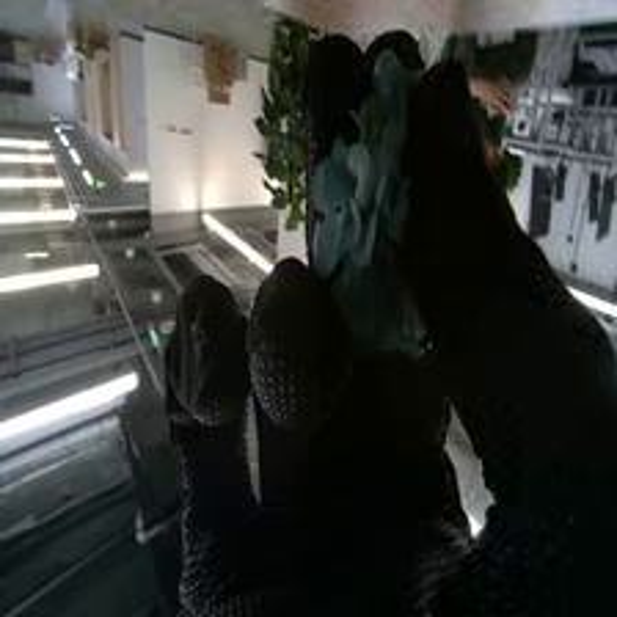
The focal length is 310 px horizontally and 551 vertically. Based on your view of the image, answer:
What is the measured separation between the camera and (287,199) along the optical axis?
292.5cm

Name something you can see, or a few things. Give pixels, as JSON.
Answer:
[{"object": "bluish-green flower", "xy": [362, 207]}]
